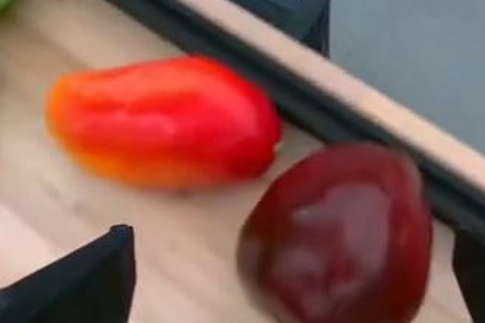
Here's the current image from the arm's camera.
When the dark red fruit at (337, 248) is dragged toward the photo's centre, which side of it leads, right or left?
Left.

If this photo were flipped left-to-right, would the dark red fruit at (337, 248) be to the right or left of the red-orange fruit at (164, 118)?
Left.

